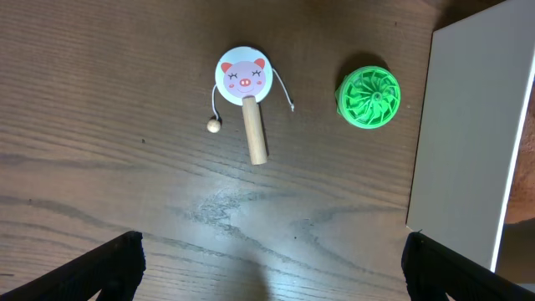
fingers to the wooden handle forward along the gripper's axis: 0.155 metres
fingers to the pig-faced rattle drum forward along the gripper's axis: 0.168 metres
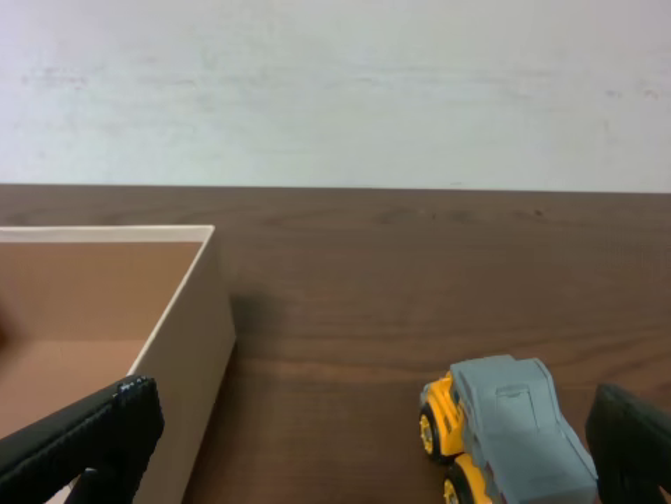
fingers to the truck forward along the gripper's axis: 0.083 metres
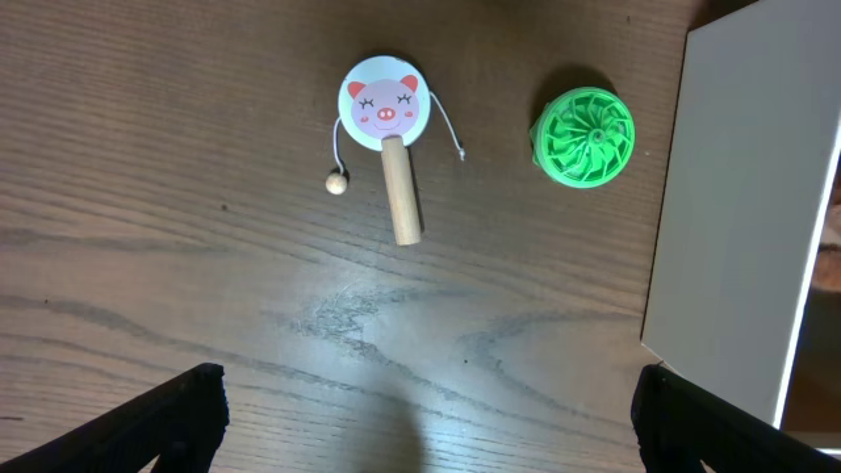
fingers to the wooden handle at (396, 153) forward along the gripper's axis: 0.156 metres
